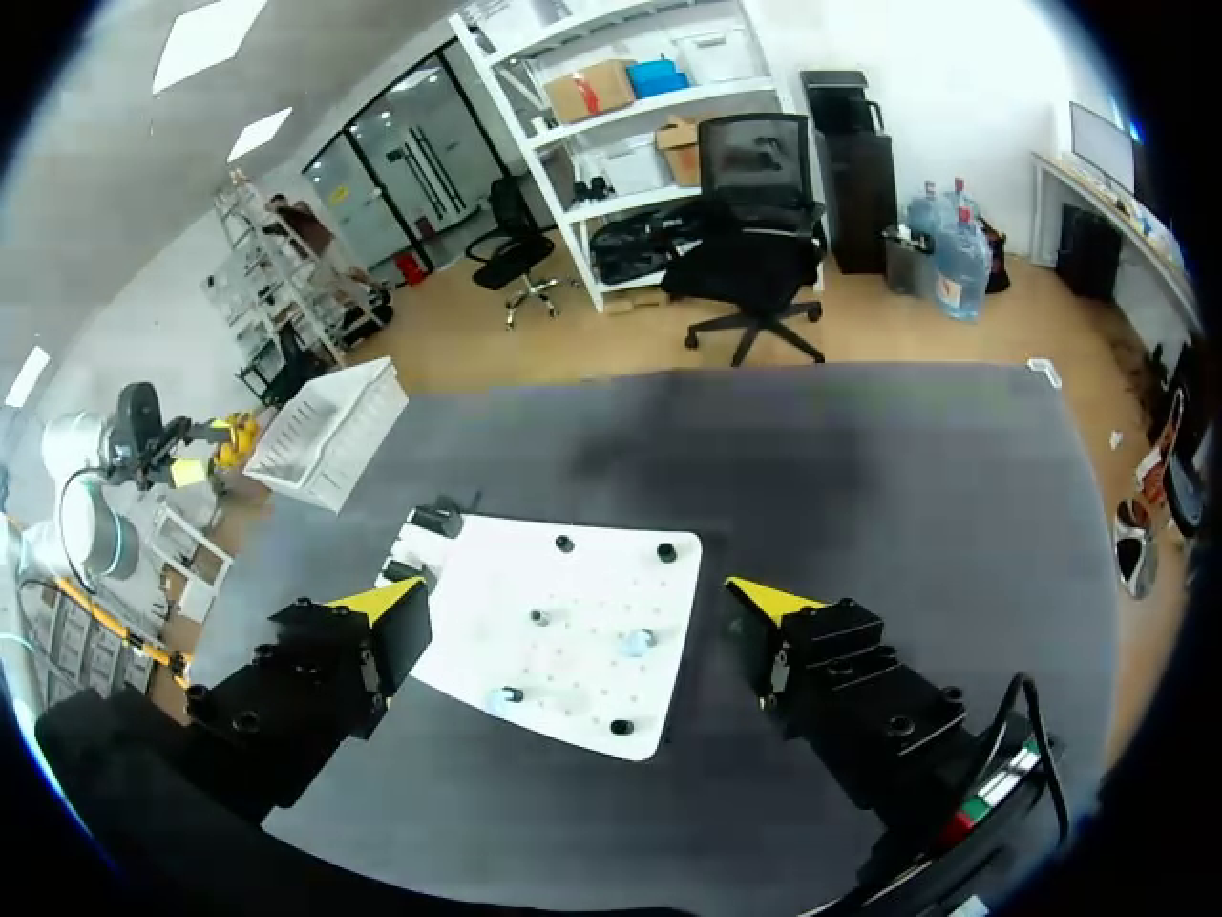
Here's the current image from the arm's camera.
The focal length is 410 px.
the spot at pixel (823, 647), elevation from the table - 16.9 cm
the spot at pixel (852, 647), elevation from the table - 16.5 cm
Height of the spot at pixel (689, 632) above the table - 0.0 cm
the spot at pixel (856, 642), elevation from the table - 16.5 cm
